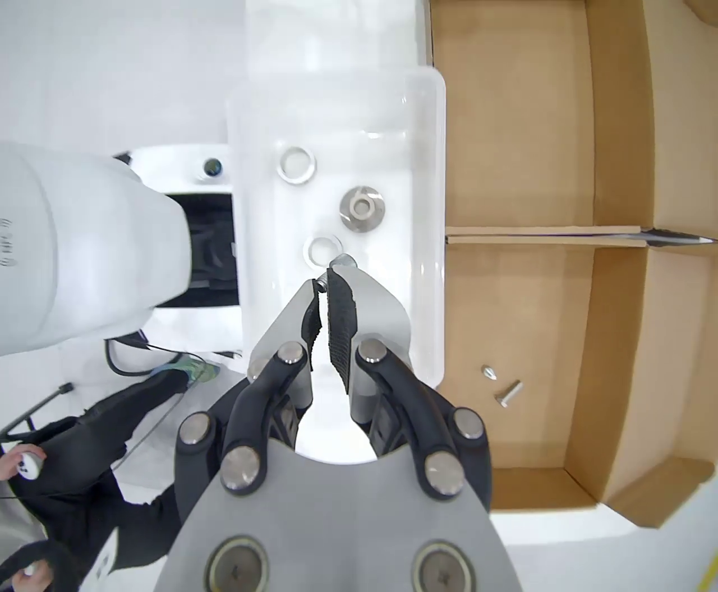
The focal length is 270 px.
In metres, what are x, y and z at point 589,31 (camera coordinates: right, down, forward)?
(0.301, -0.310, 0.279)

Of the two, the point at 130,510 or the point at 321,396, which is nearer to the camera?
the point at 321,396

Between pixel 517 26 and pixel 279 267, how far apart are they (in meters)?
0.41

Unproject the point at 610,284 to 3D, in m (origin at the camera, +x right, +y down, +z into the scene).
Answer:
(0.311, -0.003, 0.291)

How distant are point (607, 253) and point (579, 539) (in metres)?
0.44

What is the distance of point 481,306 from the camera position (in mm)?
334

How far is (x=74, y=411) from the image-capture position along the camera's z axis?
1.27 meters

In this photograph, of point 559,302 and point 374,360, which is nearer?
point 374,360

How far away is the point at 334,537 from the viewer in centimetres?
4.8

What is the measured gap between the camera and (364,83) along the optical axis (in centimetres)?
23.9

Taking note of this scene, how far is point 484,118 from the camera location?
30.6 centimetres

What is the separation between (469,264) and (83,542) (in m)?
1.20

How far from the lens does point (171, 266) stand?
37.4 centimetres

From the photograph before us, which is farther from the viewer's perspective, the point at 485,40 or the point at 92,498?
the point at 92,498

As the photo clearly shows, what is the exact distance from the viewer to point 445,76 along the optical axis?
0.997ft

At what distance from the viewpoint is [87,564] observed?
65.1 centimetres

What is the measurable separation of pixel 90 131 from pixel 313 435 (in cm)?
140.1

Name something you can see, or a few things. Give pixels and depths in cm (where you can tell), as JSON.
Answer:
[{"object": "bin", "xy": [414, 167], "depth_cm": 32.2}, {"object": "small metal bolt", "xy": [340, 260]}]
